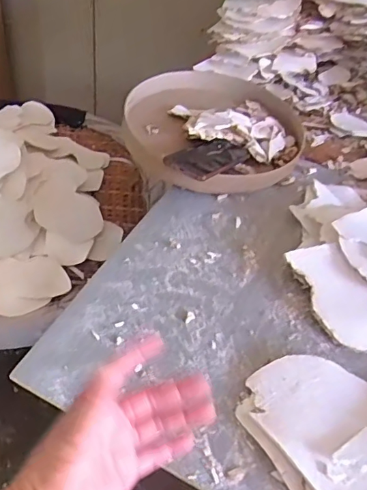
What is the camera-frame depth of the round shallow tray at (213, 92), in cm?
88.5
